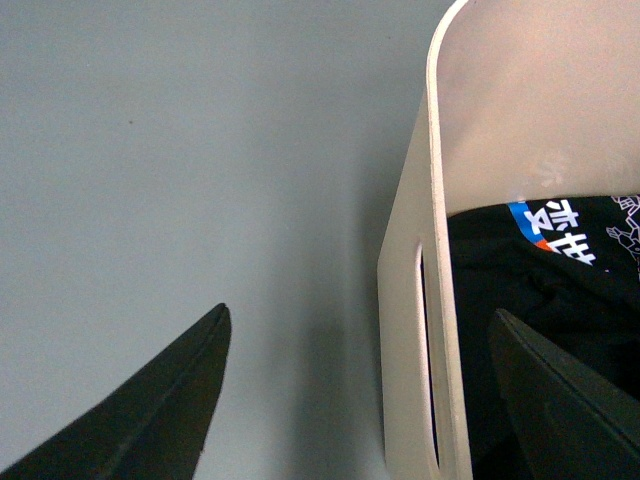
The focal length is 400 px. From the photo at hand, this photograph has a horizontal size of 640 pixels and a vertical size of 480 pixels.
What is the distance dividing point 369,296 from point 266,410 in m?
0.119

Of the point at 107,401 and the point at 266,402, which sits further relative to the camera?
the point at 266,402

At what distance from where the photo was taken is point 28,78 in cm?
41.4

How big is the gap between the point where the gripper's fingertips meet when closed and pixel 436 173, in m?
0.053

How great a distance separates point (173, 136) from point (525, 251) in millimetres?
329

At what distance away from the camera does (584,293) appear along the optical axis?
29.3 centimetres

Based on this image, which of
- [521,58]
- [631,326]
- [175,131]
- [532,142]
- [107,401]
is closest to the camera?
[107,401]

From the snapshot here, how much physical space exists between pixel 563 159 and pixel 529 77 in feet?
0.338

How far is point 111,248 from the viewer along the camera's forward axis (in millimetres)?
348

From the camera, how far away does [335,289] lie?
0.330 m

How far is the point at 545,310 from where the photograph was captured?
29.1cm

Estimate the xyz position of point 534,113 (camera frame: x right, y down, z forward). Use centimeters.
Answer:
(11.3, -6.9, 20.8)

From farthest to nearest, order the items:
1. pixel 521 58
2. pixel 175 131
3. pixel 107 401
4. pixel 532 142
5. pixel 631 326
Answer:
pixel 175 131
pixel 631 326
pixel 532 142
pixel 521 58
pixel 107 401

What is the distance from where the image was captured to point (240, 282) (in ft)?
1.099

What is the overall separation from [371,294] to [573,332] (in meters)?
0.148

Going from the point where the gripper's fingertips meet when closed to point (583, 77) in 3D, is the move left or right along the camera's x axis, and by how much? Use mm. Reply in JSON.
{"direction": "right", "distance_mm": 113}

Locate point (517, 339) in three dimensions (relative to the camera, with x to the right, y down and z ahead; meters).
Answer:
(0.044, 0.021, 0.087)

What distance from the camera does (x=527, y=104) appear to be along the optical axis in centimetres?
20.0

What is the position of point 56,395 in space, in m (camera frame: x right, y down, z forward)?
(-0.206, 0.117, 0.309)

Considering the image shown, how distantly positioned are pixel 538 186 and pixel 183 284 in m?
0.292

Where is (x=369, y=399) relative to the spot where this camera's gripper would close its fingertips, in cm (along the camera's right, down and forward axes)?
(2.7, 9.7, 19.8)

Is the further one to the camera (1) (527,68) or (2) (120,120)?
(2) (120,120)

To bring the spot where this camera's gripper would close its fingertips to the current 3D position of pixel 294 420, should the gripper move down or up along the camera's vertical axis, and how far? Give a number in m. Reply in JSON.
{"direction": "down", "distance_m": 0.112}

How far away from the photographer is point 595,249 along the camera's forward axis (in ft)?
0.985

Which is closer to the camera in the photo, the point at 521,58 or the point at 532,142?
the point at 521,58

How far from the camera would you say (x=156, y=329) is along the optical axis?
0.324 metres

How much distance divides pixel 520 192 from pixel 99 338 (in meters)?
0.354
